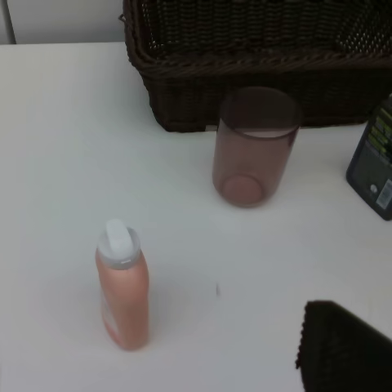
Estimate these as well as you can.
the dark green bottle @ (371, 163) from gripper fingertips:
38 cm.
